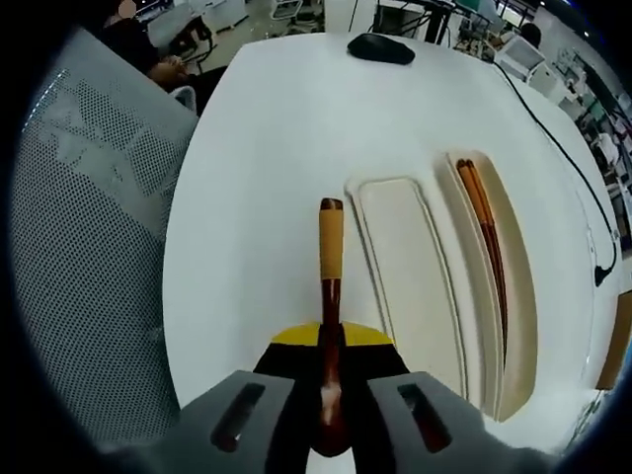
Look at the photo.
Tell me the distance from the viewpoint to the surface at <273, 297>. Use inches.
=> I'd estimate 5.0 in.
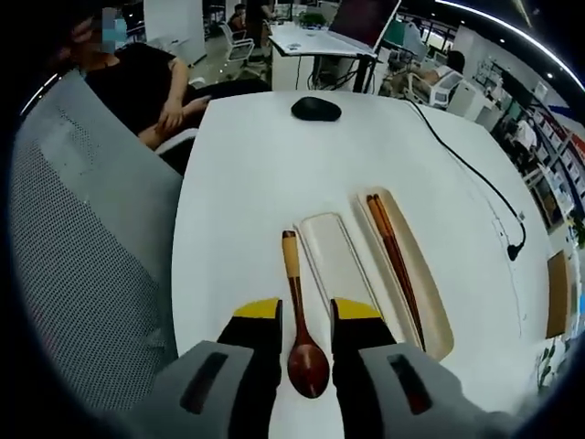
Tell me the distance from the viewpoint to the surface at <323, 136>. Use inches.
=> I'd estimate 12.8 in.
